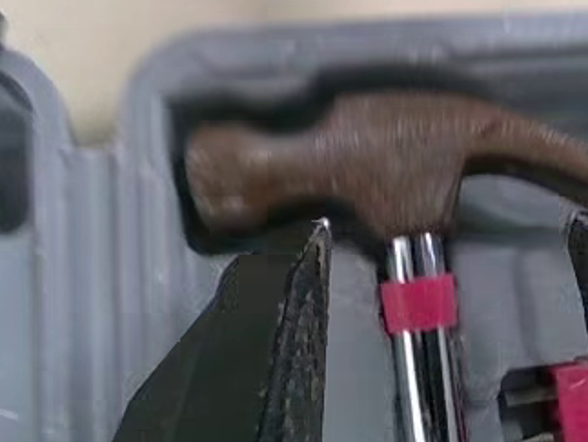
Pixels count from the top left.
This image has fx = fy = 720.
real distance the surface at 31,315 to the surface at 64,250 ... 1.2cm
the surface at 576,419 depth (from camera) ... 12.3cm
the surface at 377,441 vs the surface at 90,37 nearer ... The surface at 377,441
